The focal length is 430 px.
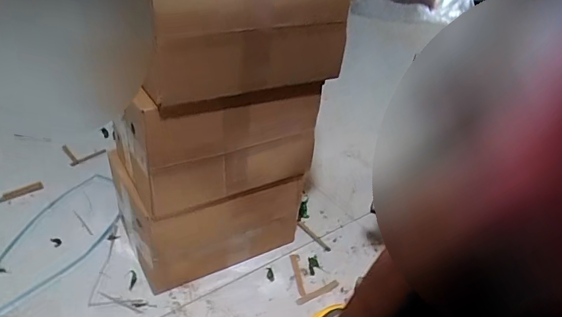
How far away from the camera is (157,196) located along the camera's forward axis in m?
0.651

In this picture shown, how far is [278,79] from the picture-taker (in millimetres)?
742

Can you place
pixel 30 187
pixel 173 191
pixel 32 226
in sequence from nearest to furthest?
pixel 173 191 → pixel 32 226 → pixel 30 187

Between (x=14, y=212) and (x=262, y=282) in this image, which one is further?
(x=14, y=212)

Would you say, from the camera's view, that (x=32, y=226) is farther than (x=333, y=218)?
No

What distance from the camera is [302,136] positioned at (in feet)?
2.516

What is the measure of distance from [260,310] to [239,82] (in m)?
0.406

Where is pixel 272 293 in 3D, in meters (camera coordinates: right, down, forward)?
(-0.016, 0.254, 0.811)

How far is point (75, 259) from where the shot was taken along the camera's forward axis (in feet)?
2.765

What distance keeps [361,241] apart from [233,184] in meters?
0.377

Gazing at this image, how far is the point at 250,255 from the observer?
0.874 m

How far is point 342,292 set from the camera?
82.9 cm

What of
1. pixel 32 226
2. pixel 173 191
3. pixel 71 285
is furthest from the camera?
pixel 32 226

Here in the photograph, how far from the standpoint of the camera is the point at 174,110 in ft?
1.918

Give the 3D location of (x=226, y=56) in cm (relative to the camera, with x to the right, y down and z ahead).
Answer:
(-7.5, -14.1, 59.5)

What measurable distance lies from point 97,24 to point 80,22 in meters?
0.060

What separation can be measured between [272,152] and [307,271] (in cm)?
27.9

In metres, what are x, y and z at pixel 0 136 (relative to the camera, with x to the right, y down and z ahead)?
(-0.774, -0.061, 1.182)

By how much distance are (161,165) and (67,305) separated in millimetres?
340

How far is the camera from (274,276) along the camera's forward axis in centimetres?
85.1

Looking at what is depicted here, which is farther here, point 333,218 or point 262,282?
point 333,218

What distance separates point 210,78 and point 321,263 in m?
0.463

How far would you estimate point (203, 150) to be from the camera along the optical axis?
644 millimetres
